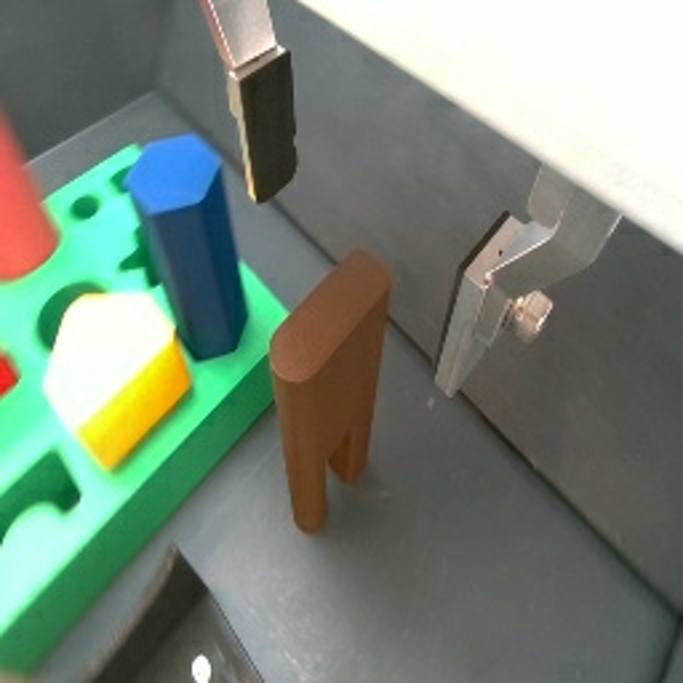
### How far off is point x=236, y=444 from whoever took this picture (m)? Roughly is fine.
0.31 m.

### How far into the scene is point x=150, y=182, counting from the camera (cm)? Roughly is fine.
22 cm.

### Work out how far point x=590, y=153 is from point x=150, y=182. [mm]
205 mm.

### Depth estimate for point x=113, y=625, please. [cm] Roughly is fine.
26 cm.

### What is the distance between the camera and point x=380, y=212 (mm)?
361 mm.

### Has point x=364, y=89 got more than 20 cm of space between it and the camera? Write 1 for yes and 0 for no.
1

